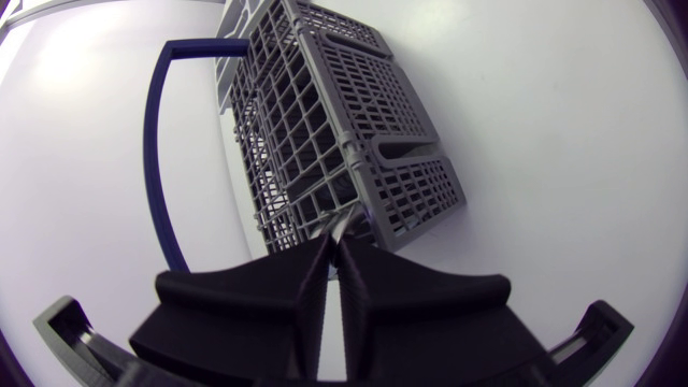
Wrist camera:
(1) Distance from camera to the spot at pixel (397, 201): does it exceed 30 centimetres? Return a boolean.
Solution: False
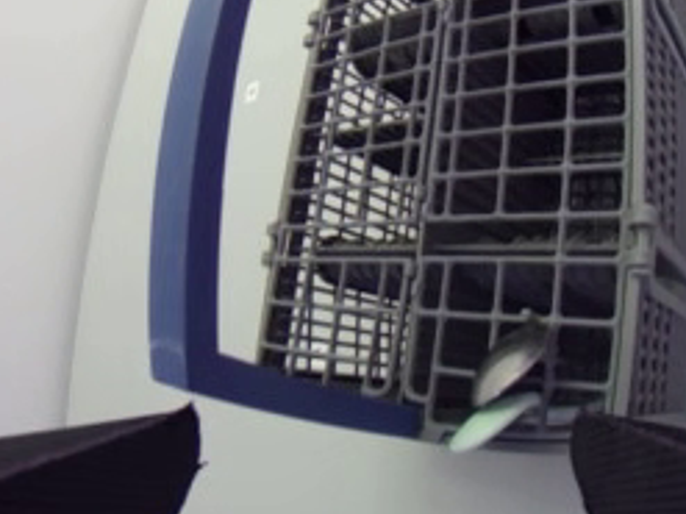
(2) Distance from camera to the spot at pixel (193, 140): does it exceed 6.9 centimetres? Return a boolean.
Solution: True
